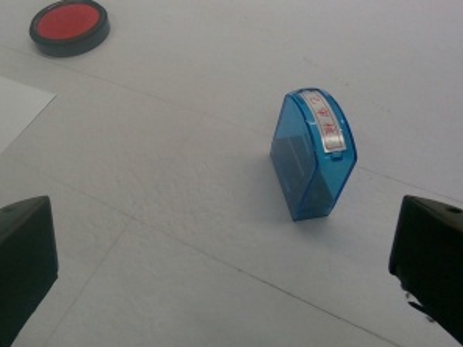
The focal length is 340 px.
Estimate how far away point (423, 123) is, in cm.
22.1
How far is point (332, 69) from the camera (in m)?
0.25
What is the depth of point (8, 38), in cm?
31.0
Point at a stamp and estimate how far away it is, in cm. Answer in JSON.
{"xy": [312, 153], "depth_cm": 15.2}
